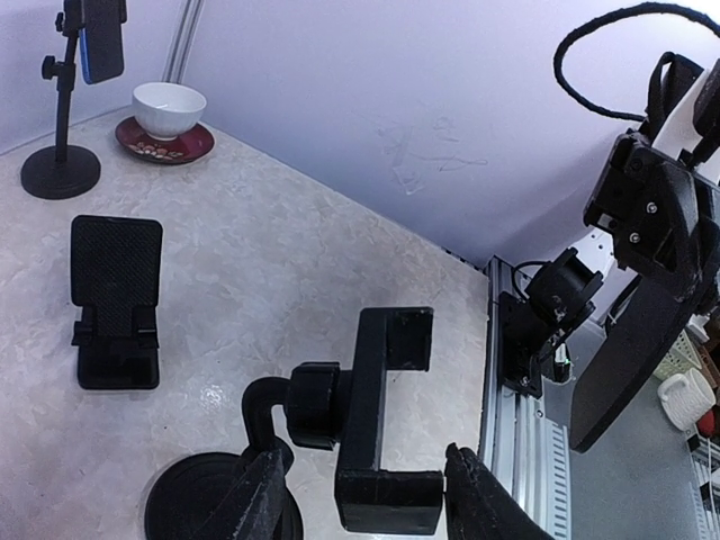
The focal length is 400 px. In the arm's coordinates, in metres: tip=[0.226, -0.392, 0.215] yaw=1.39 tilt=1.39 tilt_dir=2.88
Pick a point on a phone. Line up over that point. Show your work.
Phone: at (104, 16)
Where the gripper would land: (366, 467)
Offset right in the image ≈ -0.285 m
Offset up in the image ≈ 0.338 m
Image right, in the arm's axes = (cos(yaw), sin(yaw)) = (cos(1.39), sin(1.39)) = (0.180, 0.984)
Image up, in the arm's axes = (-sin(yaw), cos(yaw)) = (-0.984, 0.180)
Move = offset right * image right + offset up * image up = -0.285 * (0.180, 0.984) + 0.338 * (-0.984, 0.180) = (-0.384, -0.220) m
New position = tip + move = (0.226, -0.392) + (-0.384, -0.220) = (-0.158, -0.612) m
Distance to move = sqrt((-0.384)^2 + (-0.220)^2) = 0.443 m
Lined up already (within 0.02 m)? 0.443 >= 0.02, so no
